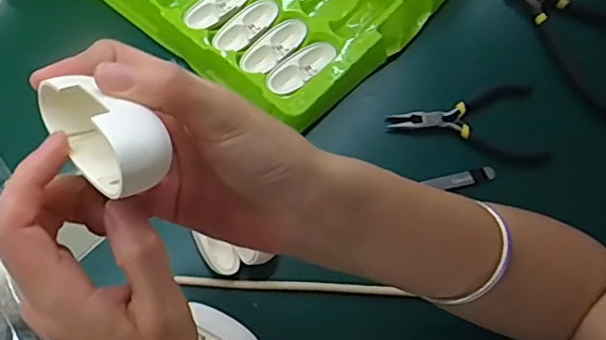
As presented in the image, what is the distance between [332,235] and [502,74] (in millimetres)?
363

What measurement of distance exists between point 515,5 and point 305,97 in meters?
0.22

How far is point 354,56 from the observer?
0.45 meters

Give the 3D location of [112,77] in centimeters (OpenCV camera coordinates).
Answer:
(-6.7, -3.2, 19.7)

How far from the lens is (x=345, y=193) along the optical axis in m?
0.25

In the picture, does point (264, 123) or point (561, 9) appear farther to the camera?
point (561, 9)

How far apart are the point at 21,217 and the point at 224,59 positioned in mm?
276

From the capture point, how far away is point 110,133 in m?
0.18

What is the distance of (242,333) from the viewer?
1.226ft

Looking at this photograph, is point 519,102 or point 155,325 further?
point 519,102

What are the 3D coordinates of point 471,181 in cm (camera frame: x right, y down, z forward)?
(12.2, 0.8, 45.1)

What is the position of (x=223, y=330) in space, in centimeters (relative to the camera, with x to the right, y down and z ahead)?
(-5.1, 10.1, 37.1)

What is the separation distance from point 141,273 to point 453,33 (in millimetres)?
486

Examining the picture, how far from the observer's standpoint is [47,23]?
0.98 m

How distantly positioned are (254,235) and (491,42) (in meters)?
0.40

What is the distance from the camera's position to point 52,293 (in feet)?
0.65

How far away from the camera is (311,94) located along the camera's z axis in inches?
17.16

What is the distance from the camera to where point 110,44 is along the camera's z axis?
240 mm

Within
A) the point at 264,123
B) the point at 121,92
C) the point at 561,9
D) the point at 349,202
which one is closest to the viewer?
the point at 121,92

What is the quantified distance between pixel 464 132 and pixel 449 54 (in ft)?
0.61

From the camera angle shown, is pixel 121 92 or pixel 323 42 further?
pixel 323 42

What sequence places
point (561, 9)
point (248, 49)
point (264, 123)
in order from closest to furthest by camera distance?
1. point (264, 123)
2. point (248, 49)
3. point (561, 9)

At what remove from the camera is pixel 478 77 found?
595 mm
